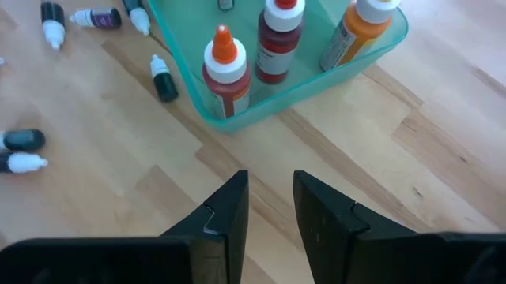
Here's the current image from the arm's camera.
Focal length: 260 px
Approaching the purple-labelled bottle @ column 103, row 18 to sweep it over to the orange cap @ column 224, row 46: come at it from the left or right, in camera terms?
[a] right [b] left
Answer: b
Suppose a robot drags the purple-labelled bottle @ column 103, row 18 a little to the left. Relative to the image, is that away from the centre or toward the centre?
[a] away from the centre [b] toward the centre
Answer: a
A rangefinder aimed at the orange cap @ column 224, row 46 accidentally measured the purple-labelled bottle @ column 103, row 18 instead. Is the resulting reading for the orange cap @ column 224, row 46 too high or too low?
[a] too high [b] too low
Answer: a
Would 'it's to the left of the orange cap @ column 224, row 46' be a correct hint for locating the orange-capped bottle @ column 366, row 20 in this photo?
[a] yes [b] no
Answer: b
